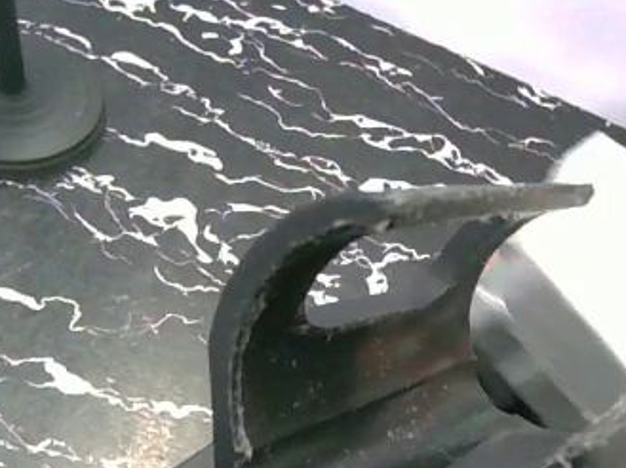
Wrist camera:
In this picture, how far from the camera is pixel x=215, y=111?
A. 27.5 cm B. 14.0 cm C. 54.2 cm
C
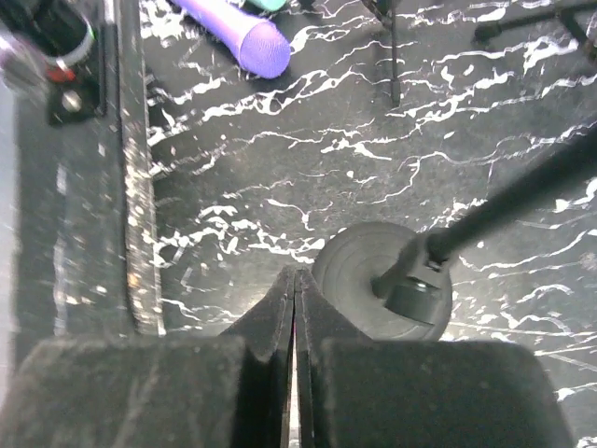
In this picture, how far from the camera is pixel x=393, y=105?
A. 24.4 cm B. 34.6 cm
B
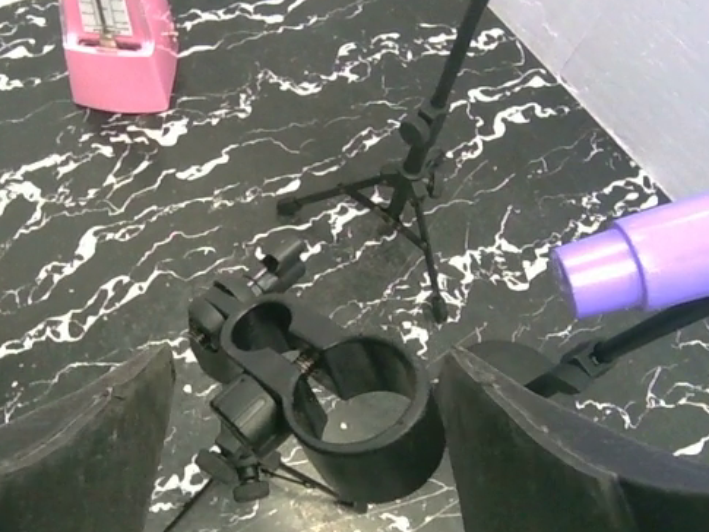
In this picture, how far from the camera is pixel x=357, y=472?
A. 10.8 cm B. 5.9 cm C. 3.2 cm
A
